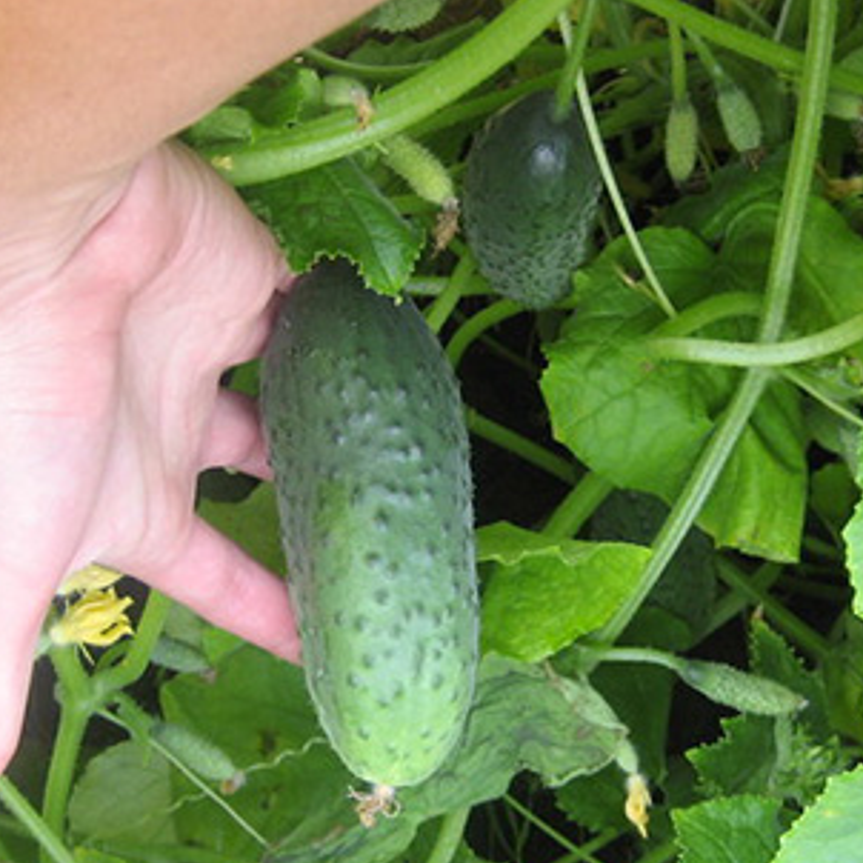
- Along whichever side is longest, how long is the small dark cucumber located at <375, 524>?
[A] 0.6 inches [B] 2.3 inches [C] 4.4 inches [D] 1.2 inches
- C
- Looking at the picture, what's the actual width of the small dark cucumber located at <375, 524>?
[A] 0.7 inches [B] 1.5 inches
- B
